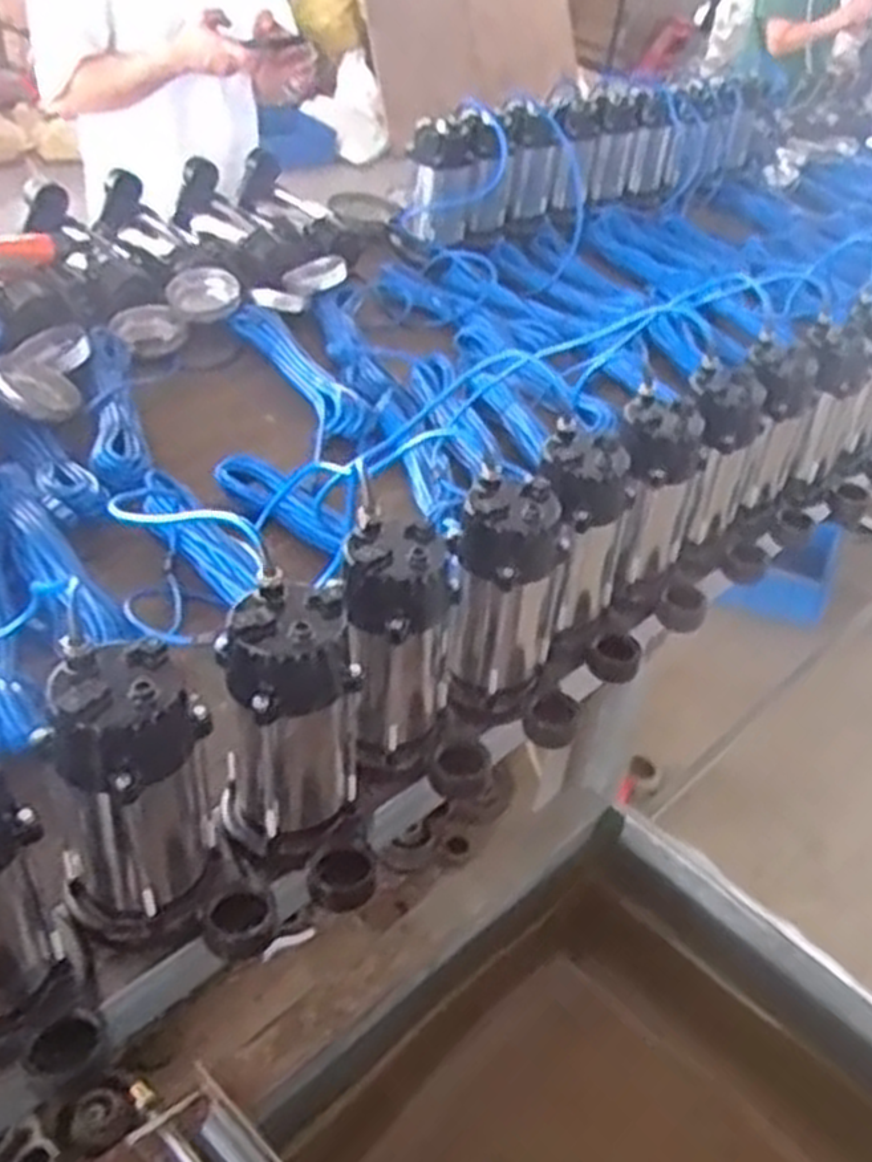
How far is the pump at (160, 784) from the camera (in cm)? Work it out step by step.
Opposite edges: (118, 641), (227, 960)
True size ≈ 24.3 cm
Size in pixels = sqrt((227 - 118)^2 + (960 - 641)^2) = 337 px
Focal length ≈ 1040 px
Distance = focal length * true size / size in pixels = 1040 * 24.3 / 337 = 75.0 cm
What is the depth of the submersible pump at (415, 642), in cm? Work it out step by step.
Opposite edges: (413, 521), (442, 798)
True size ≈ 24.3 cm
Size in pixels = sqrt((442 - 413)^2 + (798 - 521)^2) = 279 px
Distance = focal length * true size / size in pixels = 1040 * 24.3 / 279 = 90.6 cm
